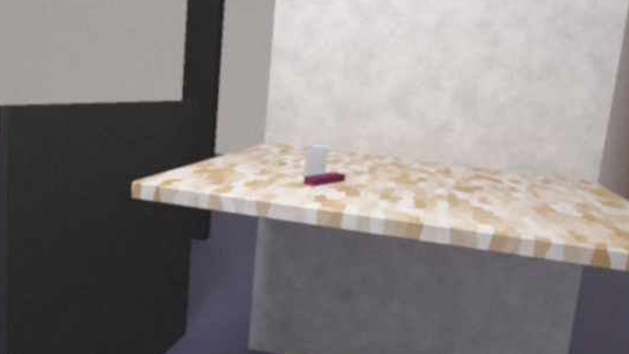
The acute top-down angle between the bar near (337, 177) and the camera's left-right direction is 53°.
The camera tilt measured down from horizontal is 10°.
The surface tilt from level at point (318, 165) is 90°.
